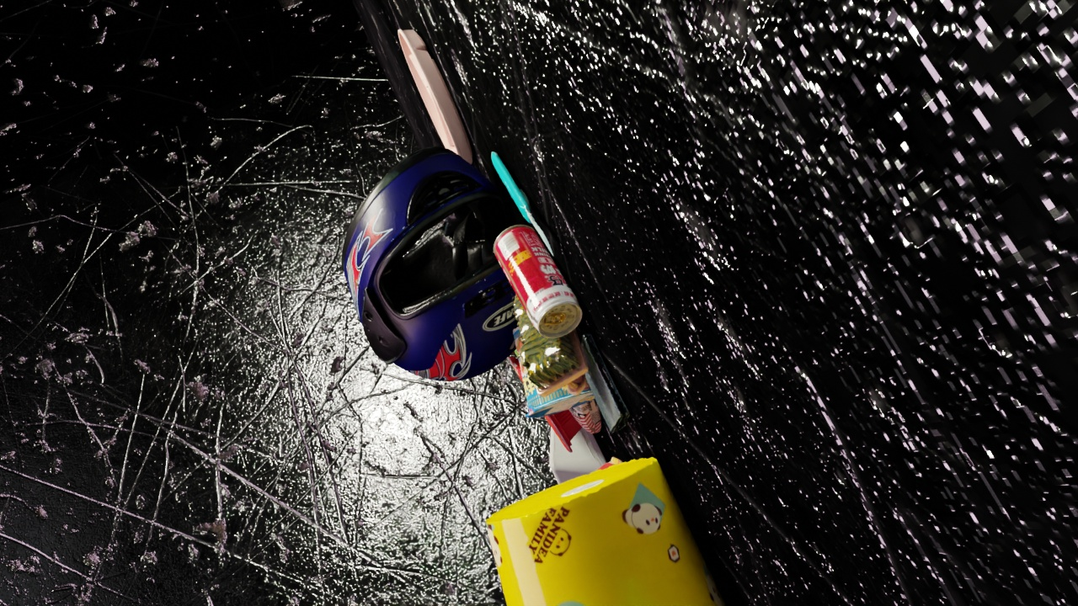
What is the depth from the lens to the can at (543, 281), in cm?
82.6
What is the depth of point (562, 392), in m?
0.909
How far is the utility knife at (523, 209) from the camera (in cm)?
81.4
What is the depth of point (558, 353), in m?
0.834
